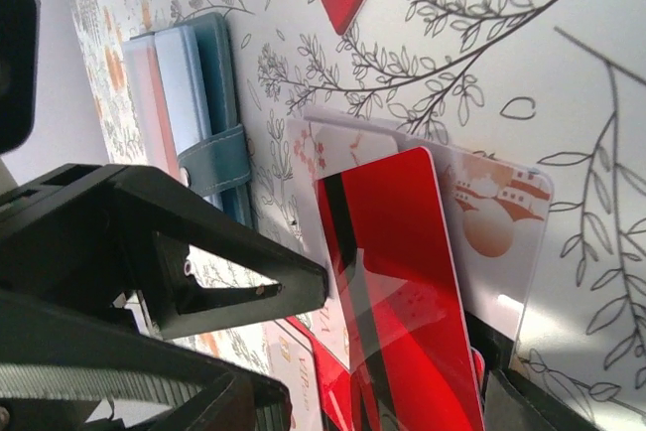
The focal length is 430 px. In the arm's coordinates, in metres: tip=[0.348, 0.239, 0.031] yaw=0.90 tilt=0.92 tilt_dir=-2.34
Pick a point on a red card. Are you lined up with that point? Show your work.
Red card: pixel (415, 404)
Where the gripper would land if lowered vertically: (439, 359)
Gap right in the picture ≈ -0.008 m
Gap up in the picture ≈ -0.020 m
Picture right, in the arm's axes = (cos(yaw), sin(yaw)) = (cos(0.90), sin(0.90)) = (0.622, 0.783)
Picture up, in the arm's axes = (-sin(yaw), cos(yaw)) = (-0.783, 0.622)
Move = gap right × picture right + gap up × picture up = -0.008 × (0.622, 0.783) + (-0.020) × (-0.783, 0.622) = (0.011, -0.019) m
New position = tip + move = (0.348, 0.239) + (0.011, -0.019) = (0.359, 0.220) m
Distance to move = √(0.011² + (-0.019)²) = 0.022 m
Lined up (within 0.02 m)? 0.022 ≥ 0.02, so no
